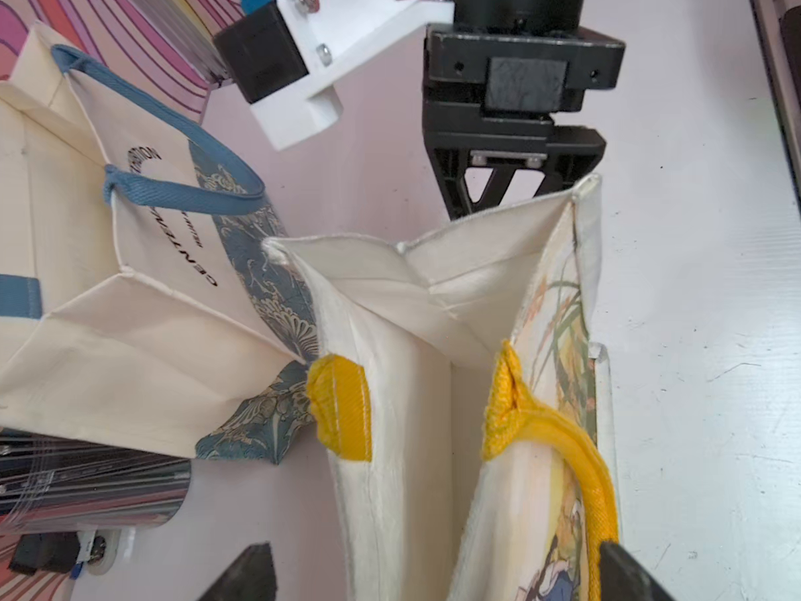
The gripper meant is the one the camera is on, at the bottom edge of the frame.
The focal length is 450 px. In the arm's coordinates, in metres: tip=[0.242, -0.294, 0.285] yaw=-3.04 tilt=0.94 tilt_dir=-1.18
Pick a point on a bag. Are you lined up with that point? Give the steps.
Bag: pixel (142, 335)
Spot straight below the gripper: (562, 540)
Error right in the image ≈ -0.211 m
Error up in the image ≈ 0.107 m
Image right, in the arm's axes = (cos(yaw), sin(yaw)) = (cos(-3.04), sin(-3.04)) = (-0.995, -0.101)
Image up, in the arm's axes = (-sin(yaw), cos(yaw)) = (0.101, -0.995)
Move = error right * image right + error up * image up = -0.211 * (-0.995, -0.101) + 0.107 * (0.101, -0.995) = (0.221, -0.085) m
Target = tip + move = (0.242, -0.294) + (0.221, -0.085) = (0.463, -0.379) m
Distance to move = sqrt(0.221^2 + (-0.085)^2) = 0.237 m
Lined up (within 0.02 m)? 0.237 >= 0.02, so no
